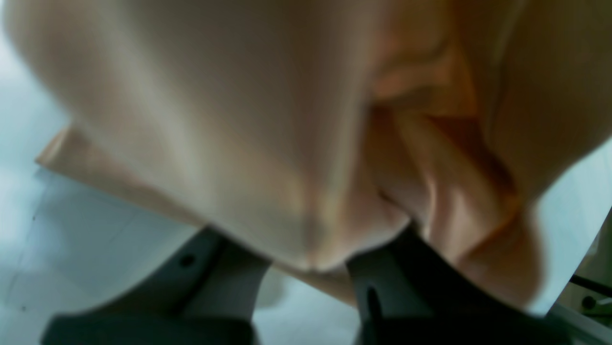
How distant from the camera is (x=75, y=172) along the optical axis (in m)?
0.09

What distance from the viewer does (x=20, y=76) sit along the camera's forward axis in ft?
0.29

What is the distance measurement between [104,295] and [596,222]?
296 millimetres

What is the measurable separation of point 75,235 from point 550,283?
0.27m

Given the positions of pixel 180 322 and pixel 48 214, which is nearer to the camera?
pixel 180 322

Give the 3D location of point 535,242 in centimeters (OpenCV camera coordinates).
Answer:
(14.4, 4.3, 16.5)

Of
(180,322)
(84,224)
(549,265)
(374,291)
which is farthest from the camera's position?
(549,265)

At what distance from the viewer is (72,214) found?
0.328ft

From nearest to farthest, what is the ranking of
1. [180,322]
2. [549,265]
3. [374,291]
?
[180,322] → [374,291] → [549,265]

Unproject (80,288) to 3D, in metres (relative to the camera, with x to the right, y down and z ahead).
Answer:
(-0.094, 0.046, 0.104)

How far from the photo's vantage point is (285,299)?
0.12 m

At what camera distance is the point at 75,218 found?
3.95 inches

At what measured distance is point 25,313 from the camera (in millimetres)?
101

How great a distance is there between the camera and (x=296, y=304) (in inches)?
4.88

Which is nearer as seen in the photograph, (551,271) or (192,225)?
(192,225)

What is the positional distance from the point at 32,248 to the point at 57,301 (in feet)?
0.08

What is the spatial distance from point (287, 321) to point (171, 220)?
0.07 metres

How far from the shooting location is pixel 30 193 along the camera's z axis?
0.316ft

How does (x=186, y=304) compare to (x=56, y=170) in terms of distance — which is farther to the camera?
(x=56, y=170)

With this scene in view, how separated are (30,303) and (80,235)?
34 mm

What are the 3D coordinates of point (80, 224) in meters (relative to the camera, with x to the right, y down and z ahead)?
(-0.091, 0.019, 0.101)

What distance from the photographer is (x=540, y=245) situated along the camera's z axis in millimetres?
167

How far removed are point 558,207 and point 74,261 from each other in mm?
266
